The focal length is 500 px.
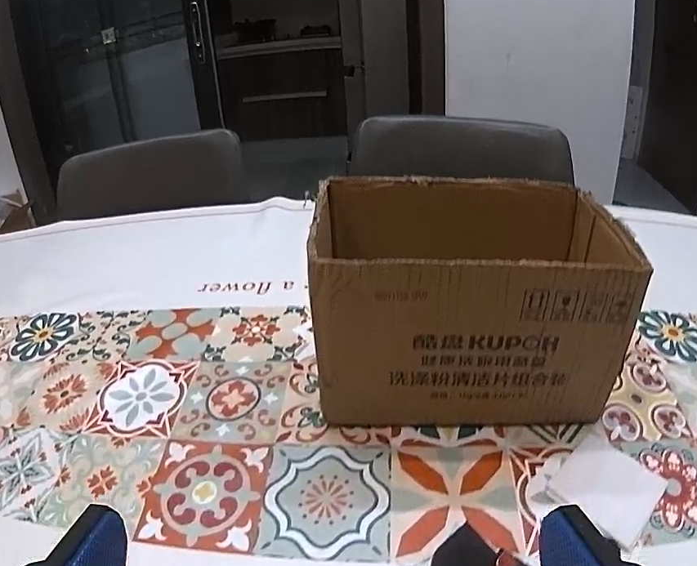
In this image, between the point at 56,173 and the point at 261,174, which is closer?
the point at 56,173

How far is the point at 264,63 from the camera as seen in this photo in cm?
334.7

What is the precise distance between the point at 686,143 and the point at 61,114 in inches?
135.15

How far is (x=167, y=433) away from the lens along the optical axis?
0.40 meters

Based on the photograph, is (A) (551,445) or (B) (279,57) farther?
(B) (279,57)

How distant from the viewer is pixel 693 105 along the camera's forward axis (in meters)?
2.52

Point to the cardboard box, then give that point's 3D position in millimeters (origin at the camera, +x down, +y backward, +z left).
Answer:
(474,318), at (22, -326, -83)

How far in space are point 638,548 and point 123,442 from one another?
0.42 m

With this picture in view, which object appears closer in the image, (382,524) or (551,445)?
(382,524)

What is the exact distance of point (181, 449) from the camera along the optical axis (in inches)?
14.99

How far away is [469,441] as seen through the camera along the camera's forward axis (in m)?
0.38

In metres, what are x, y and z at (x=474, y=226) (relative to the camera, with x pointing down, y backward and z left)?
(-0.053, -0.449, -0.114)

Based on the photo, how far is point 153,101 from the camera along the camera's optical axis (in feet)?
5.44

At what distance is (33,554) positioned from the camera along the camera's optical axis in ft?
0.95

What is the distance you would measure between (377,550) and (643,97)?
395.1cm

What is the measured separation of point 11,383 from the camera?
1.523 feet

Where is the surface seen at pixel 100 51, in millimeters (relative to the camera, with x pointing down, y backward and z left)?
(-881, -1533, 871)

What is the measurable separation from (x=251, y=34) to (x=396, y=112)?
2359 millimetres
